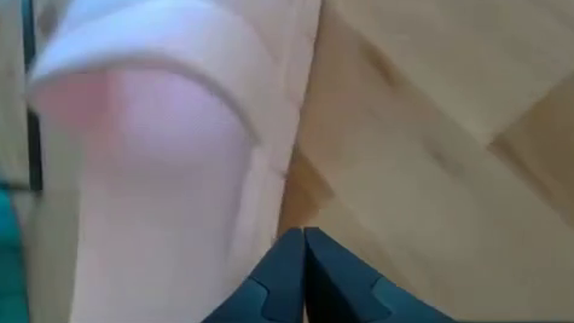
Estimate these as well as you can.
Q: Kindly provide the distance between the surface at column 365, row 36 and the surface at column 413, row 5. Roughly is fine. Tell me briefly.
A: Approximately 2 cm.
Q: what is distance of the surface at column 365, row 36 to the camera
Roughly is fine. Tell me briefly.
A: 14 cm.
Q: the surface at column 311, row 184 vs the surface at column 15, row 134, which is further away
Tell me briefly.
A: The surface at column 15, row 134.
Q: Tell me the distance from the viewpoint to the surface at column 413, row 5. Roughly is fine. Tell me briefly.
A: 14 cm, roughly.
